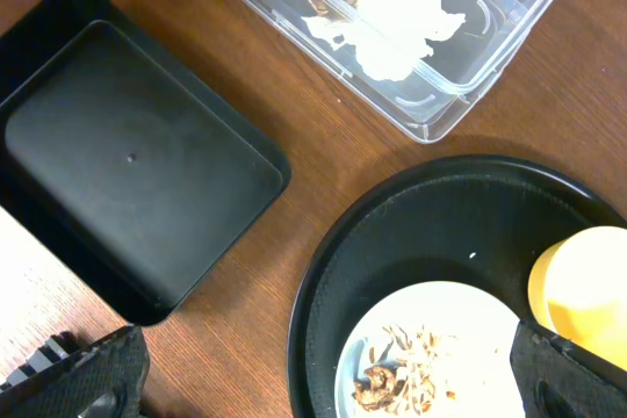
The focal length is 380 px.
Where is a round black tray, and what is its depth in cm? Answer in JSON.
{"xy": [460, 221], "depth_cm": 36.4}
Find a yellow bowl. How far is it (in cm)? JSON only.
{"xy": [604, 292], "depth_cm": 35.3}
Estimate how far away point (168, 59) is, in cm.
34.7
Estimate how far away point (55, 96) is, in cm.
35.3
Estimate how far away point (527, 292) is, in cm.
36.1
